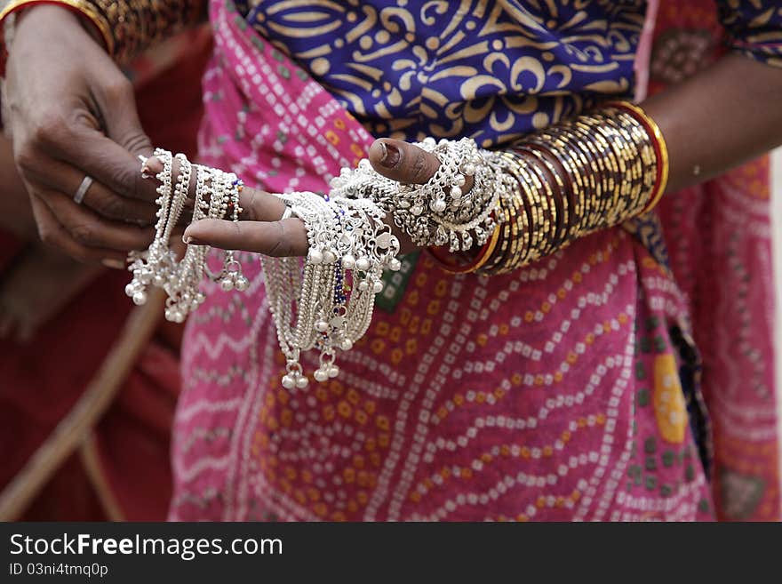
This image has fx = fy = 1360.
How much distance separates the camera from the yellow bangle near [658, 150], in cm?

91.8 centimeters.

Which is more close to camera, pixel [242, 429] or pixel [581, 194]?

Pixel [581, 194].

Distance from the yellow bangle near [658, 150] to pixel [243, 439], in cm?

40.0 centimeters.

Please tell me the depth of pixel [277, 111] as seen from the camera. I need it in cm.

94.0 centimeters.

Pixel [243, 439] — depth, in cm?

107.8 centimeters.

